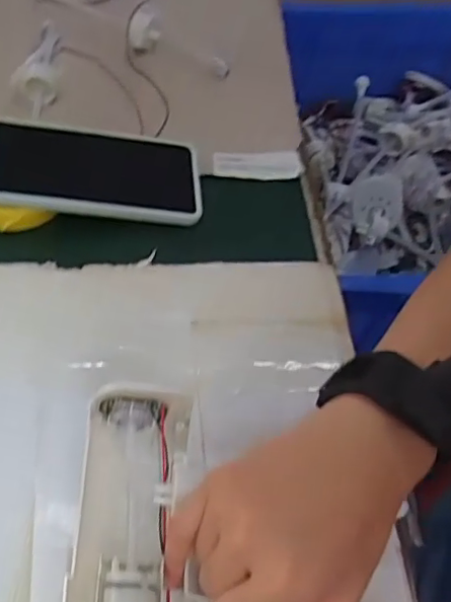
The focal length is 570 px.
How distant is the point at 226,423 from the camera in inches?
13.90

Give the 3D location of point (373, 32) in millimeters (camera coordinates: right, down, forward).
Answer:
(156, -293, 765)

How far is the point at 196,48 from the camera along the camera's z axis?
0.615 meters

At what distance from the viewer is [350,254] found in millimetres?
638

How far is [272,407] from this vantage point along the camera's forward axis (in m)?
0.363

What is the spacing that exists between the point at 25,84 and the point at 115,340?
0.862 ft

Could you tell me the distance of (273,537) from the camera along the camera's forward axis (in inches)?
9.03

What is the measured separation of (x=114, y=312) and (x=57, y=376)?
0.201ft

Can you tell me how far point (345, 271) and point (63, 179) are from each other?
31.1 cm

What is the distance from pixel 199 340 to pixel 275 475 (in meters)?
0.157

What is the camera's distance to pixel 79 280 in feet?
1.319

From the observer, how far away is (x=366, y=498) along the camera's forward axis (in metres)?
0.246

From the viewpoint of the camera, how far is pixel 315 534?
233mm

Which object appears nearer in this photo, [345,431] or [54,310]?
[345,431]

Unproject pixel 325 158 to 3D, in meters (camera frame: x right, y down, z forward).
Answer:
(0.092, -0.134, 0.641)

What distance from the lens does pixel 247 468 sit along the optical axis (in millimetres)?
257

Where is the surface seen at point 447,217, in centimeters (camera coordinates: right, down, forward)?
(21.7, -7.4, 66.0)

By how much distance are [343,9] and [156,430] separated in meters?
0.593

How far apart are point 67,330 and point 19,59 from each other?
0.349 m
